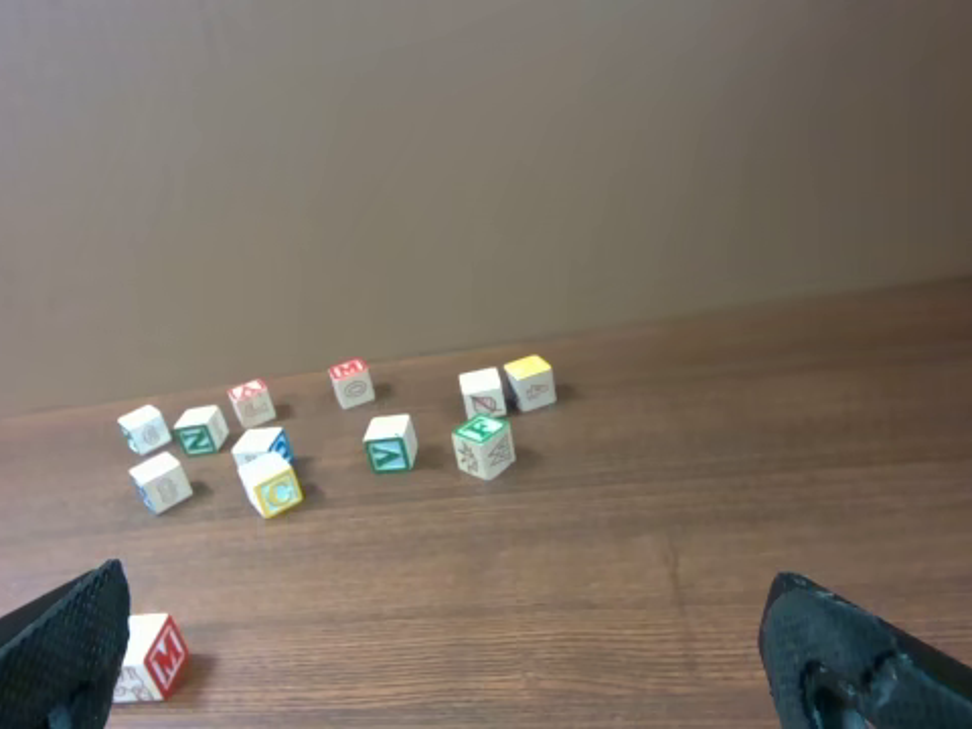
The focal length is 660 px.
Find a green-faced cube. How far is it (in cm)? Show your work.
Pixel: (391, 444)
Opposite edges: (387, 415), (392, 470)
Span in pixels = sqrt((392 - 387)^2 + (470 - 415)^2) = 55 px
Physical span ≈ 3.9 cm
Depth = focal length * physical span / span in pixels = 660 * 3.9 / 55 = 46.8 cm
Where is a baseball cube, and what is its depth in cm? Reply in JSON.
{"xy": [156, 655], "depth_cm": 32.2}
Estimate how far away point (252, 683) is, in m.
0.32
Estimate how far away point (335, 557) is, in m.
0.40
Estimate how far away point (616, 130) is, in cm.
53.7
